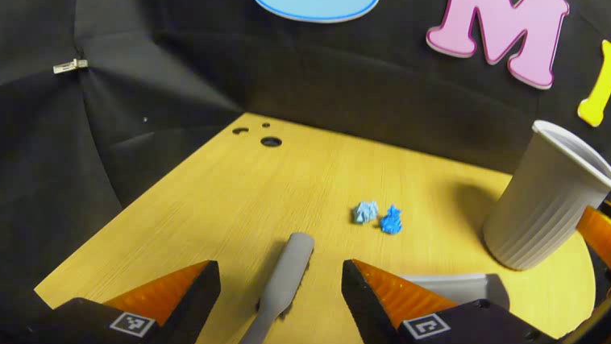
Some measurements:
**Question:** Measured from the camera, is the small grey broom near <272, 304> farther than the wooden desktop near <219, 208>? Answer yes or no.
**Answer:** No

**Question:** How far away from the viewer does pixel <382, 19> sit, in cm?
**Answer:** 43.4 cm

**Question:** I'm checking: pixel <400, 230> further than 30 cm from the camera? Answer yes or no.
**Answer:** Yes

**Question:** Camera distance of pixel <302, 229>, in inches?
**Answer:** 16.3 in

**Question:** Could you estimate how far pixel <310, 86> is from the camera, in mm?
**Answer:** 588 mm

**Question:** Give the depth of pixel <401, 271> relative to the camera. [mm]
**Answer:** 360 mm

